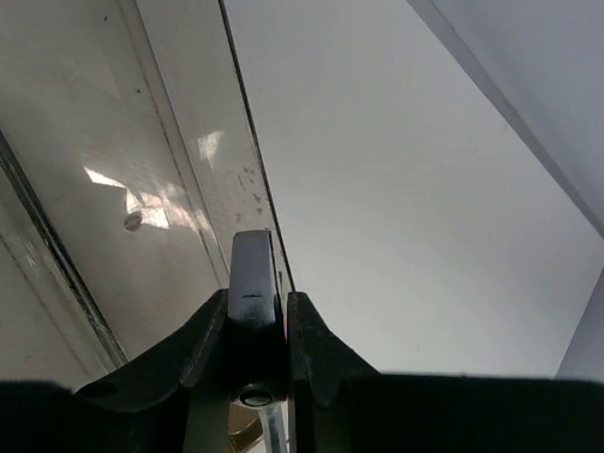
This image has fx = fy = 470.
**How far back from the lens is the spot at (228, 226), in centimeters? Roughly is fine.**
24 cm from the camera.

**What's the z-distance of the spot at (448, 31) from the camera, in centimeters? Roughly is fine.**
33 cm, roughly.

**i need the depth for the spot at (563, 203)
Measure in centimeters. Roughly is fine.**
I'd say 57 cm.

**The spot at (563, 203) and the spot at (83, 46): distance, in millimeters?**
Roughly 557 mm.

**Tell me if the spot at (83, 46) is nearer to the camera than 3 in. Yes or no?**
No.

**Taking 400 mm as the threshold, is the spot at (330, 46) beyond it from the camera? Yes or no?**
No.

